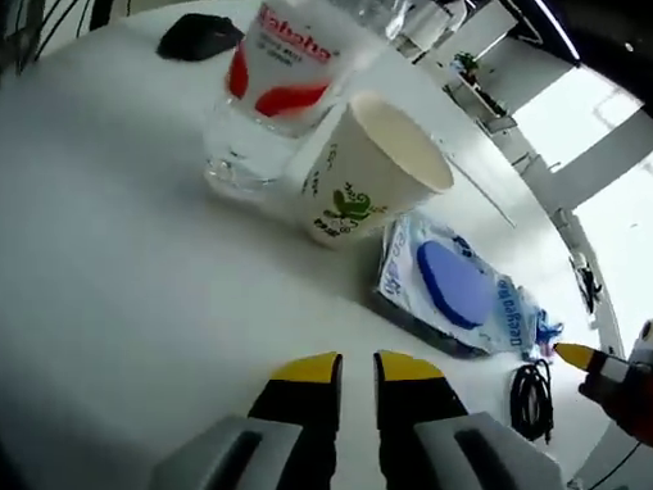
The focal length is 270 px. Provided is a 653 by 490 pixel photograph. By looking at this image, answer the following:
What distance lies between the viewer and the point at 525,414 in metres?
0.198

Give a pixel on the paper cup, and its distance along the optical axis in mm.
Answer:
(368, 172), 119 mm

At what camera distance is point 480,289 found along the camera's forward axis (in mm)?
244

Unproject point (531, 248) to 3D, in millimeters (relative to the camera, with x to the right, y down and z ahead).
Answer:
(478, 13, 501)

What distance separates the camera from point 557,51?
2607mm

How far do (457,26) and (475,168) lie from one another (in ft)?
8.246

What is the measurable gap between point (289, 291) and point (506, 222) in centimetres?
47.8

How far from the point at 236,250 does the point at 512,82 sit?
5783 millimetres

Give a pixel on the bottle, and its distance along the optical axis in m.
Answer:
(285, 76), 0.087 m

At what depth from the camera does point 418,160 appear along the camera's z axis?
15.1cm

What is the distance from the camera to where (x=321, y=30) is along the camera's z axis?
0.233 ft

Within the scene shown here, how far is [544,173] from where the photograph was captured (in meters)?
1.306

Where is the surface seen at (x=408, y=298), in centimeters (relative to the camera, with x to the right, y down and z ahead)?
(5.6, 3.7, 17.9)

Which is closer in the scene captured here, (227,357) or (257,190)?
(227,357)

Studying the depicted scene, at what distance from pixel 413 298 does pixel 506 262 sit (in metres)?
0.272

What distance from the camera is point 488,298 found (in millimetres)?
245

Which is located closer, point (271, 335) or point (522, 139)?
point (271, 335)

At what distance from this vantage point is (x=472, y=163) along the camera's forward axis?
19.59 inches
